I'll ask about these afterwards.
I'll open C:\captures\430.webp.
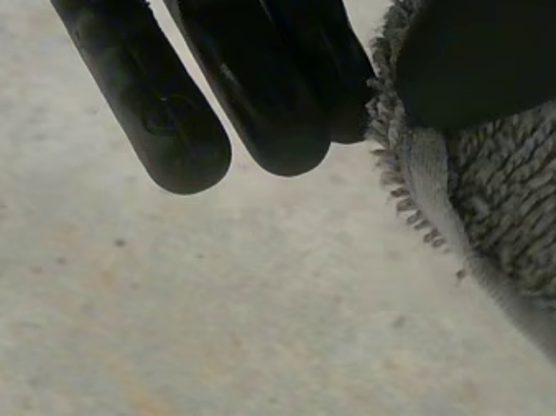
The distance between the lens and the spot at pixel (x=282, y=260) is twenty-four inches.
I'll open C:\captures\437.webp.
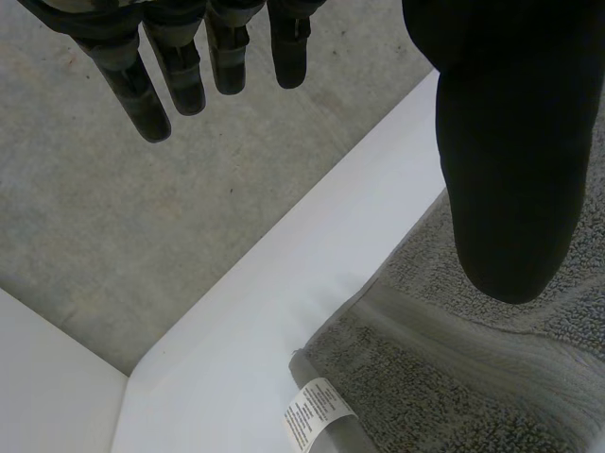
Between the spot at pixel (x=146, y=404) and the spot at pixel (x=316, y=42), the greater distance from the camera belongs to the spot at pixel (x=316, y=42).
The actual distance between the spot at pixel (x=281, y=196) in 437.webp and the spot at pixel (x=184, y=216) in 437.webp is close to seven inches.
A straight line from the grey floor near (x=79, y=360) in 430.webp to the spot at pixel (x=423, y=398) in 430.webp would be thirteen inches long.
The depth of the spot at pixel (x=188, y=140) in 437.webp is twenty-four inches.
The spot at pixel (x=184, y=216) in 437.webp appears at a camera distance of twenty-five inches.
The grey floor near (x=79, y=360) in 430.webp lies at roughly twenty-five inches from the camera.
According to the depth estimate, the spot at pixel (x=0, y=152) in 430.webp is twenty-nine inches from the camera.
